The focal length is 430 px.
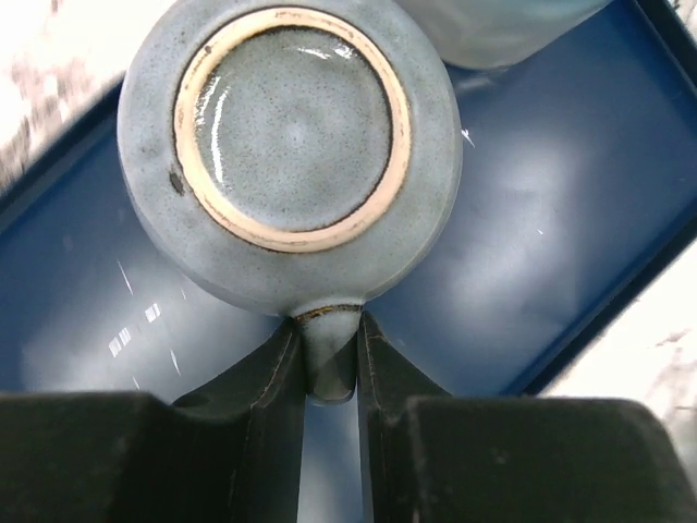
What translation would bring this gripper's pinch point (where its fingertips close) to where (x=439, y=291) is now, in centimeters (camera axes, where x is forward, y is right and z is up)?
(4.8, 4.7, 0.7)

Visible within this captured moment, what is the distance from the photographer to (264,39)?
0.319 ft

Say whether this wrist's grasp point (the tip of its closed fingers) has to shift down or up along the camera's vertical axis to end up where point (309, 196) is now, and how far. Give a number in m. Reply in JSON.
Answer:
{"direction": "up", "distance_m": 0.036}

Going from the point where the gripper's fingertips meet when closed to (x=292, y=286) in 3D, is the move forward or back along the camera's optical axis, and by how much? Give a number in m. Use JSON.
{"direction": "back", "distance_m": 0.041}

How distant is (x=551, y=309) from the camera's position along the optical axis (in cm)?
20.4

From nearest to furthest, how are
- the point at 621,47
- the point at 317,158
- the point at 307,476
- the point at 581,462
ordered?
the point at 581,462
the point at 307,476
the point at 317,158
the point at 621,47

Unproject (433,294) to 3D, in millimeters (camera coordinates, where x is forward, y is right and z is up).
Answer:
(197, 38, -13)

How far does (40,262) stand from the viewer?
6.81 inches

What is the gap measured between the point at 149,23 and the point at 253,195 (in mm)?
119

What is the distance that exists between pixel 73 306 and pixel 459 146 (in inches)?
6.51

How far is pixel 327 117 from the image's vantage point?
101mm

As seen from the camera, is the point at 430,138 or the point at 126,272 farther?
the point at 126,272

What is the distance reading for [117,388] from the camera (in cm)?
18.3

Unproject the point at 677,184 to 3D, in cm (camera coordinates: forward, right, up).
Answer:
(20.4, 15.8, 4.0)

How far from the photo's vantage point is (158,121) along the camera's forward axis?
0.098 m

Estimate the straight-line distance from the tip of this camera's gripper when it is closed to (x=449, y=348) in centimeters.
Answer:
7.6

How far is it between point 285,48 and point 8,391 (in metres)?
0.184

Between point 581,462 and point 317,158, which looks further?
point 317,158

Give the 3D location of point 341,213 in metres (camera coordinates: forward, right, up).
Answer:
(0.104, -0.002, 0.013)

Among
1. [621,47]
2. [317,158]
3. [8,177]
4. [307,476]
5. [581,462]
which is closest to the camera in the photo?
[581,462]

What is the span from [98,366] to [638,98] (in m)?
0.271

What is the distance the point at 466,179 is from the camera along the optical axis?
192mm

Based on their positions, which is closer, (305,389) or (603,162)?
(305,389)

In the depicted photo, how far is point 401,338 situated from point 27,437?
0.173 meters

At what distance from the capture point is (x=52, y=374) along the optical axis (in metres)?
0.179

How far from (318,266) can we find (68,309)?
132 mm

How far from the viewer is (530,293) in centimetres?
20.2
